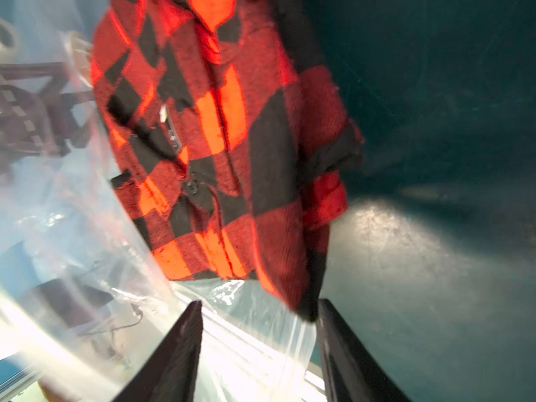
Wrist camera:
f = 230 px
How big is the sideways gap from the hand to the red-and-black plaid shirt at column 228, row 156, and which way? Give it in centimeters. Just the number. Use signs: + is right.
-1.7
wrist view, fingers at the red-and-black plaid shirt at column 228, row 156, up or down?
up
